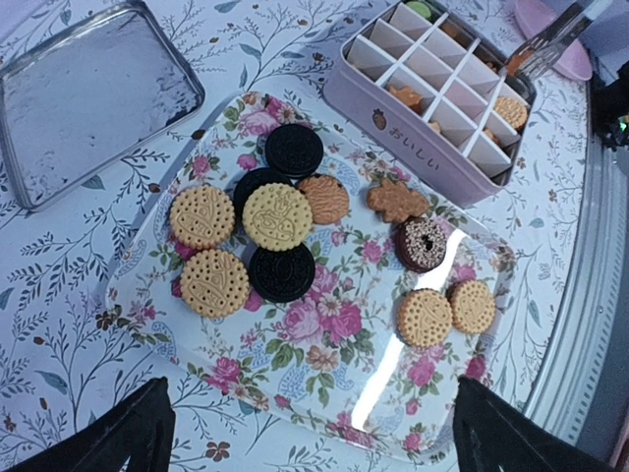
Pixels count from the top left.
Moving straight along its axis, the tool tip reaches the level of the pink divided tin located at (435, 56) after 25.2 cm.
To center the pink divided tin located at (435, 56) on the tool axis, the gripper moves 11.4 cm to the right and 11.9 cm up.
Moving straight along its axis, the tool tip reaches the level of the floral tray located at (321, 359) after 10.8 cm.
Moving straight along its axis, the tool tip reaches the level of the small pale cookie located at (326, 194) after 18.2 cm.
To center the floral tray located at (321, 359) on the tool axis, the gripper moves 0.6 cm to the right and 9.7 cm down.
